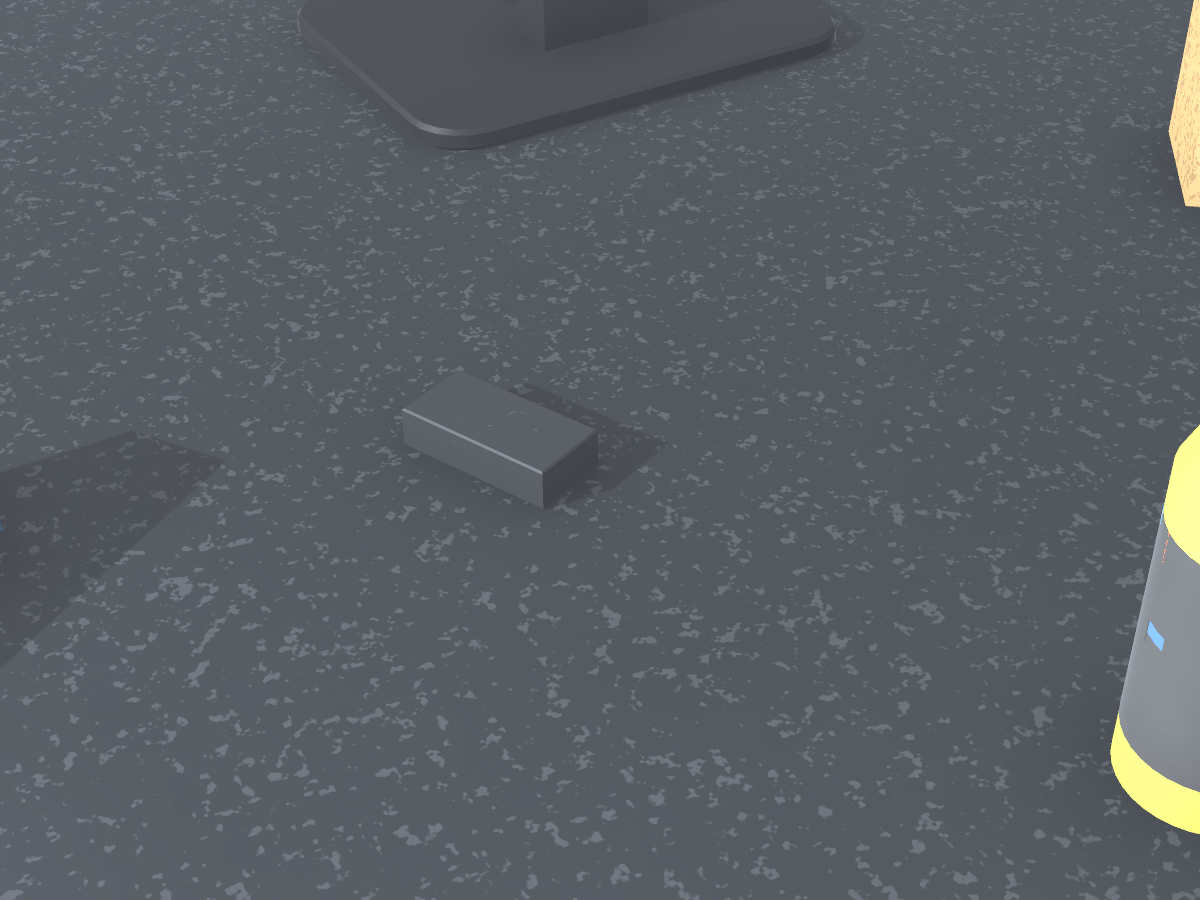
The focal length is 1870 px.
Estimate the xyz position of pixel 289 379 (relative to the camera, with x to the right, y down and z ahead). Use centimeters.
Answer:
(-11.0, -2.5, 66.3)

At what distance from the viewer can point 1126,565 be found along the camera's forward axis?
0.578 meters

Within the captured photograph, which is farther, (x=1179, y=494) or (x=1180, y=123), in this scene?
(x=1180, y=123)

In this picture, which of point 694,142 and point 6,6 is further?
point 6,6

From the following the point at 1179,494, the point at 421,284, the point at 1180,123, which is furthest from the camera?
the point at 1180,123

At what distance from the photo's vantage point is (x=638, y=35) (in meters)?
0.869

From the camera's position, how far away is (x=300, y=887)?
479 mm

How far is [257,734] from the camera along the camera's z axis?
52.2 centimetres

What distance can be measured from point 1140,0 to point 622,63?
0.891 feet

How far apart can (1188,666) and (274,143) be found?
48.4 centimetres

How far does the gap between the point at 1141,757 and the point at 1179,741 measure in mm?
16

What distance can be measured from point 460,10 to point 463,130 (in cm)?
12.4

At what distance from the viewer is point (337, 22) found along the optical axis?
34.78 inches

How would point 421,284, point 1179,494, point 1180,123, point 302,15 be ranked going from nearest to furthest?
1. point 1179,494
2. point 421,284
3. point 1180,123
4. point 302,15

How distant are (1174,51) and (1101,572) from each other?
15.38 inches

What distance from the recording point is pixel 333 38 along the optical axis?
0.869m

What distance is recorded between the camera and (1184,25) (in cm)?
89.8

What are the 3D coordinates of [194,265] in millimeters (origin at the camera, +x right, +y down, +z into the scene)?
(-157, -72, 726)

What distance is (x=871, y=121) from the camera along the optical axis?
2.688 ft

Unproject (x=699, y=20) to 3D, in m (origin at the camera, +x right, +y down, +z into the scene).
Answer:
(0.047, -0.203, 0.882)

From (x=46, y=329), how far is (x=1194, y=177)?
0.451 m

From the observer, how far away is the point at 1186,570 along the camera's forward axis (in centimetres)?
45.3

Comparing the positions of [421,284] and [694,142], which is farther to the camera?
[694,142]
